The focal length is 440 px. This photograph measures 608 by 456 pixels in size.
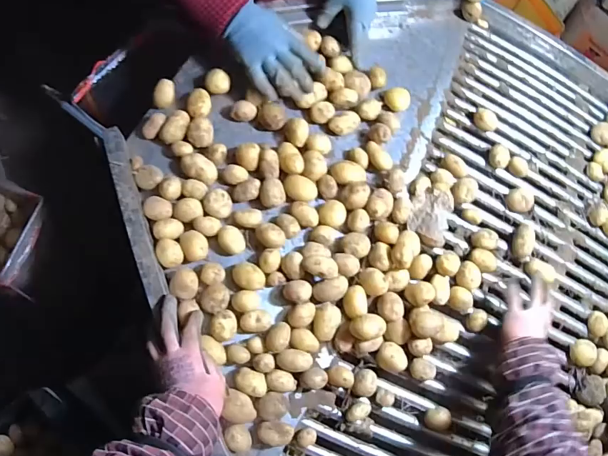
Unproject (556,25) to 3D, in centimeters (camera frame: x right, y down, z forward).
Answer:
(82.5, -60.8, 112.1)

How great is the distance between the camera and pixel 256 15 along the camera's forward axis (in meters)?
0.62

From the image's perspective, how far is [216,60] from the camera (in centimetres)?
68.1

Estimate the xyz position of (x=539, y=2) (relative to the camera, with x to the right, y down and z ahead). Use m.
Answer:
(0.788, -0.695, 1.141)

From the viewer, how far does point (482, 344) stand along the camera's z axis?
2.077 feet

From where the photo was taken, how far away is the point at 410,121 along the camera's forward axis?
714 millimetres

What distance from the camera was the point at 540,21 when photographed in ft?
3.74

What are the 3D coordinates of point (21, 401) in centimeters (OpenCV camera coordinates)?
(-45.1, 30.4, 57.6)

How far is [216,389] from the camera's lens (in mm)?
492

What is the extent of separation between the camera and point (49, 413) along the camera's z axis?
1.939 ft

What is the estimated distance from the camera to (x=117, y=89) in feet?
2.63

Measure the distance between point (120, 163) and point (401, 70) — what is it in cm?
51.7

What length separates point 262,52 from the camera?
2.066 feet

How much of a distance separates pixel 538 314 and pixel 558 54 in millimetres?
571

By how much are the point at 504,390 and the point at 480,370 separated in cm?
15.3

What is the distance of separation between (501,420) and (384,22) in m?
0.70
